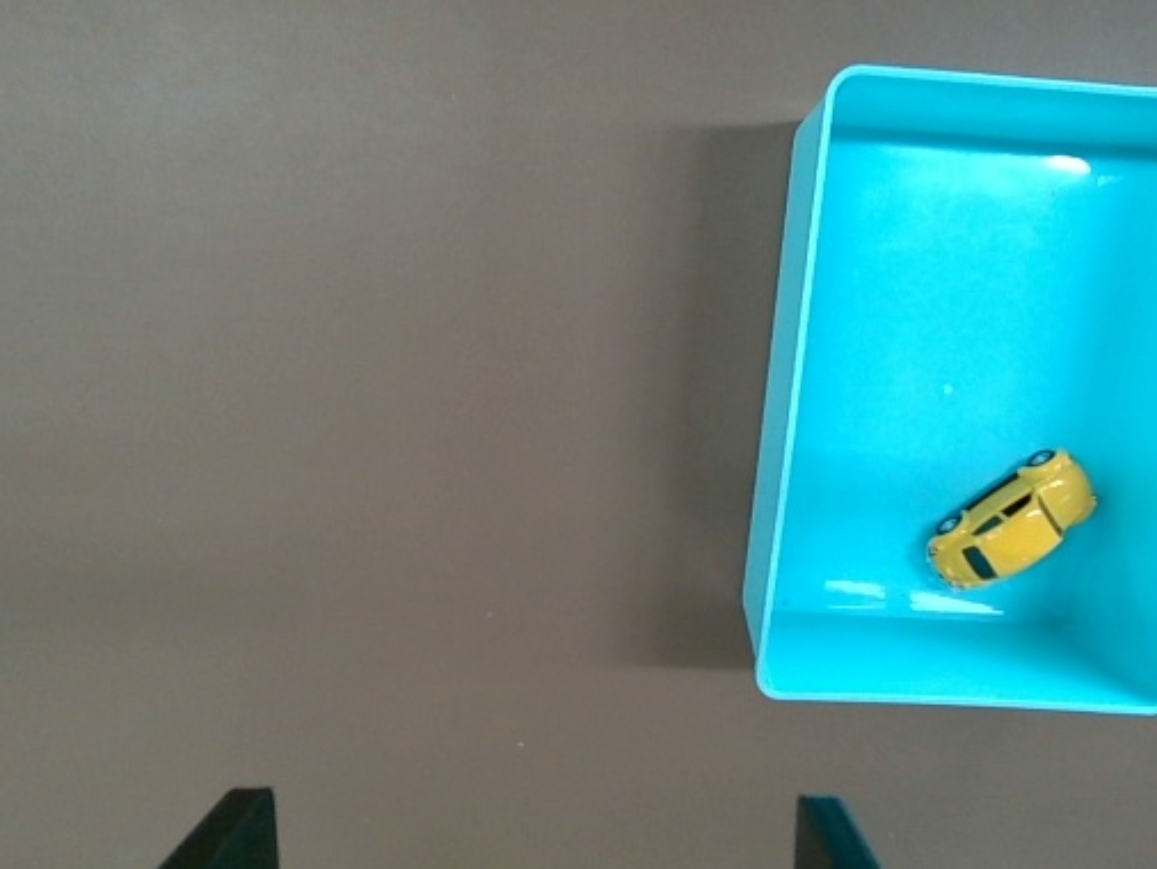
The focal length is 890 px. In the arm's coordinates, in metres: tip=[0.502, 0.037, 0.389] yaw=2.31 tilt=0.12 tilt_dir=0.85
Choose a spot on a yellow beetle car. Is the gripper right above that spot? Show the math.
Yellow beetle car: pixel (1016, 522)
Going straight down, the gripper lands at: (568, 439)
Gap right in the picture ≈ 0.267 m
Gap up in the picture ≈ -0.049 m
Picture right, in the arm's axes = (cos(yaw), sin(yaw)) = (cos(2.31), sin(2.31)) = (-0.674, 0.739)
Picture up, in the arm's axes = (-sin(yaw), cos(yaw)) = (-0.739, -0.674)
Move = gap right × picture right + gap up × picture up = 0.267 × (-0.674, 0.739) + (-0.049) × (-0.739, -0.674) = (-0.144, 0.230) m
New position = tip + move = (0.502, 0.037) + (-0.144, 0.230) = (0.358, 0.267) m
Length of the move = √((-0.144)² + 0.230²) = 0.271 m
Lined up (within 0.02 m)? 0.271 ≥ 0.02, so no
